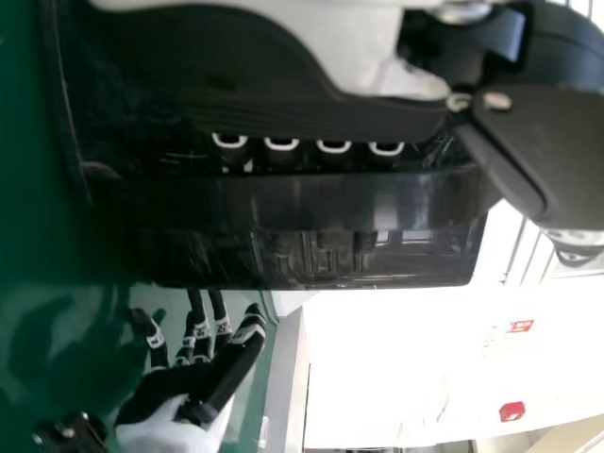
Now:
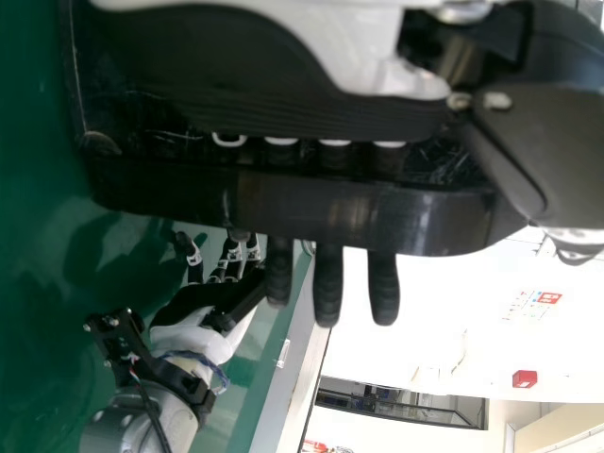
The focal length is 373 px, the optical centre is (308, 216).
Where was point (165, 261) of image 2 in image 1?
[123, 346]
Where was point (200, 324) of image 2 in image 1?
[174, 418]
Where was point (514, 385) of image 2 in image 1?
[503, 420]
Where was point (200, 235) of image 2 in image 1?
[158, 312]
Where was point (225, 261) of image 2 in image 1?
[191, 339]
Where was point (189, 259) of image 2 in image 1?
[150, 340]
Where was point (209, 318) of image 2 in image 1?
[183, 410]
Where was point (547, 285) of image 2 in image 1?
[518, 314]
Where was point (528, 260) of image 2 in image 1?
[496, 293]
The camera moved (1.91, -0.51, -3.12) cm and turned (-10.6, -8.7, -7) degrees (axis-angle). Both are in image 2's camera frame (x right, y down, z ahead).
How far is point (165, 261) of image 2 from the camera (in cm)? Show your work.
Match in image 1: (123, 346)
Lens distortion: too large to triangulate
Estimated depth ≈ 31.0 cm
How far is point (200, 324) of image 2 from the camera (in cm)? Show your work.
Match in image 1: (174, 418)
Lens distortion: too large to triangulate
Estimated depth ≈ 24.4 cm
